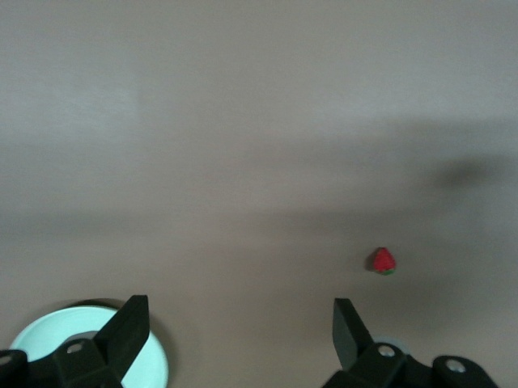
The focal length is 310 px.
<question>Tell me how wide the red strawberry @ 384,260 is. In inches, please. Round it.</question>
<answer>About 1 inch.</answer>
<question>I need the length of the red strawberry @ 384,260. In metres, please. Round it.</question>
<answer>About 0.04 metres.</answer>
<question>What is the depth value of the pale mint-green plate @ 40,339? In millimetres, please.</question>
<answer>About 415 millimetres.</answer>
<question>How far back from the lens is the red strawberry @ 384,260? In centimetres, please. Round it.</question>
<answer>About 44 centimetres.</answer>
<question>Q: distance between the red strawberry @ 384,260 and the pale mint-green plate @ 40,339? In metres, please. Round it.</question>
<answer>About 0.48 metres.</answer>
